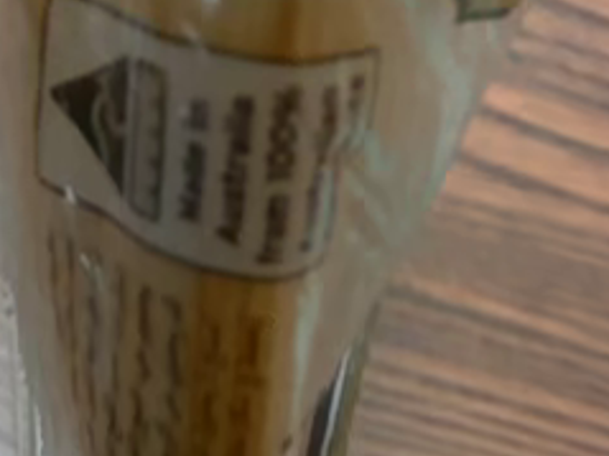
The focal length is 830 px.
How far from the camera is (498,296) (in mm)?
175

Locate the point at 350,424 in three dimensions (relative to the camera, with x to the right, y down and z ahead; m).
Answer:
(0.009, 0.042, 0.180)

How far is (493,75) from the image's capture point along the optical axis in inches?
6.29

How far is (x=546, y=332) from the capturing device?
0.18 meters

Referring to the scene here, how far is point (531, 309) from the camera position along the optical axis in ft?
0.58

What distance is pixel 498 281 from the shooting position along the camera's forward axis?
174 millimetres

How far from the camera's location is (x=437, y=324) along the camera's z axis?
0.18 meters

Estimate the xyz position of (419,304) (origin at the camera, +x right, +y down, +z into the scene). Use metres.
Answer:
(0.023, 0.016, 0.174)

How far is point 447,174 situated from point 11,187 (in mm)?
85

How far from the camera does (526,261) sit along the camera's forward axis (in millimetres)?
174

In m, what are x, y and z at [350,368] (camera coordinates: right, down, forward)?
(0.009, 0.029, 0.174)

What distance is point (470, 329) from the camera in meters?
0.18

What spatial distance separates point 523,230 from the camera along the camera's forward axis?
17.2 cm

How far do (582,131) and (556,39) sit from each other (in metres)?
0.02
